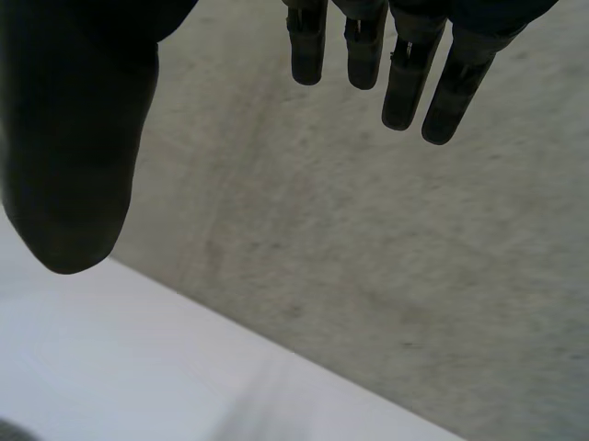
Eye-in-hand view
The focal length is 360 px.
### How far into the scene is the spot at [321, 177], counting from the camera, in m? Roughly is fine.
0.62 metres

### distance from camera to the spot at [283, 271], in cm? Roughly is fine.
65 centimetres

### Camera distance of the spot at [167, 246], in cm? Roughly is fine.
70 centimetres

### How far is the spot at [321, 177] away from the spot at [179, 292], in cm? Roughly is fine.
35 centimetres

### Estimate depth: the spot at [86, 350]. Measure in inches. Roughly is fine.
19 inches

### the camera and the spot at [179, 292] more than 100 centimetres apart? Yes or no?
no

